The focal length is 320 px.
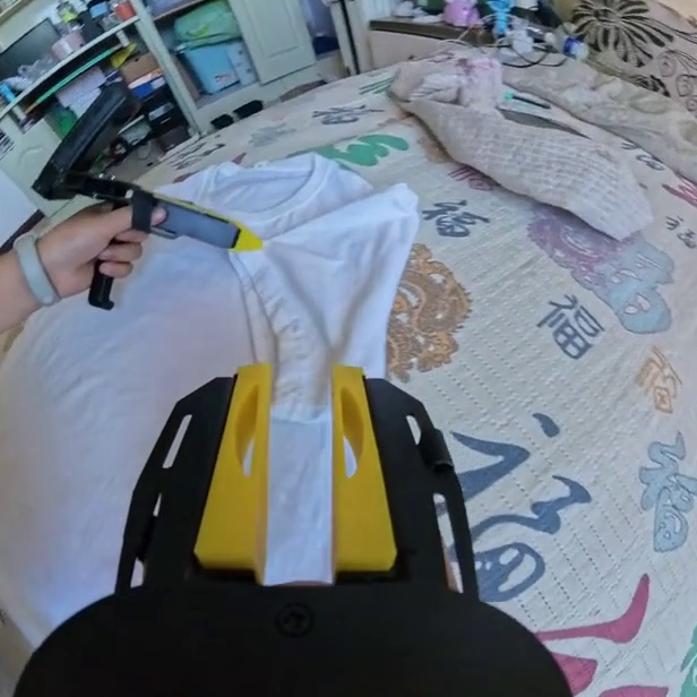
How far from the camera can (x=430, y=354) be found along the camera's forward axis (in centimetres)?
22.5

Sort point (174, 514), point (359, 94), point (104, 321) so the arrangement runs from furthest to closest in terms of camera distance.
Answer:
1. point (359, 94)
2. point (104, 321)
3. point (174, 514)

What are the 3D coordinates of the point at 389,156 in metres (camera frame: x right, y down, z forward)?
(0.058, -0.240, 0.364)

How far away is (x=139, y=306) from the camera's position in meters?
0.29

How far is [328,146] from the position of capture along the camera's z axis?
1.239 ft

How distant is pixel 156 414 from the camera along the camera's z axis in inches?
8.76

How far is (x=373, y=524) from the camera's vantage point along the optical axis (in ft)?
0.21

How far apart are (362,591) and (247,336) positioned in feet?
0.75

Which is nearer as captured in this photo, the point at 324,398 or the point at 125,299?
the point at 324,398

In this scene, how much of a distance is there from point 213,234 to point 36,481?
30.4 centimetres

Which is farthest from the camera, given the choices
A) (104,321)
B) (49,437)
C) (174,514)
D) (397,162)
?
(397,162)

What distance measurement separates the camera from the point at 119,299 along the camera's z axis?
11.87 inches

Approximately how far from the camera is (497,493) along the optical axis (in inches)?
6.78

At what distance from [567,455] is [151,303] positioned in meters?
0.39

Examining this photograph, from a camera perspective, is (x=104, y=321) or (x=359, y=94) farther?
(x=359, y=94)

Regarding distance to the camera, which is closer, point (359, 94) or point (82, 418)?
point (82, 418)

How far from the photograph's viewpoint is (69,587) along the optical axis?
151 millimetres

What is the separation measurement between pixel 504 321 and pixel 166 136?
2.07 m

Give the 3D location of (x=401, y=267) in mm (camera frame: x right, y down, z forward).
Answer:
(45, -69, 267)

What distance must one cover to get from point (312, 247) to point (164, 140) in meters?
1.91

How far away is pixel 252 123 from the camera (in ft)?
1.64

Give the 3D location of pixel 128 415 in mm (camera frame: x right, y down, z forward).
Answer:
(-187, 55, 224)

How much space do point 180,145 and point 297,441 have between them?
6.738 feet
